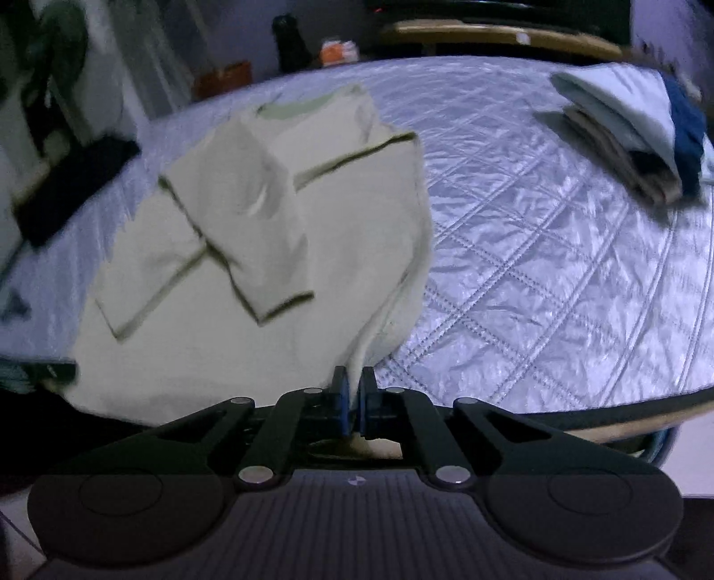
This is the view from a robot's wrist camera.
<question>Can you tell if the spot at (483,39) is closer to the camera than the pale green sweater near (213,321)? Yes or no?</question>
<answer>No.</answer>
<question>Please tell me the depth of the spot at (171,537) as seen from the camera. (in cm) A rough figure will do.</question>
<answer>About 4cm from the camera.</answer>
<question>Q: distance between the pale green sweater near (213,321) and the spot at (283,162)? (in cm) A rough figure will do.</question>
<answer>Just about 18cm.</answer>
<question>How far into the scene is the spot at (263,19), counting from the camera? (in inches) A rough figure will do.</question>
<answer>Close to 41in.</answer>
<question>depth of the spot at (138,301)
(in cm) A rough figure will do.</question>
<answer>About 24cm from the camera.</answer>
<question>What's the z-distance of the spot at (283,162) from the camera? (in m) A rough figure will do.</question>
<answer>0.30m from the camera.</answer>
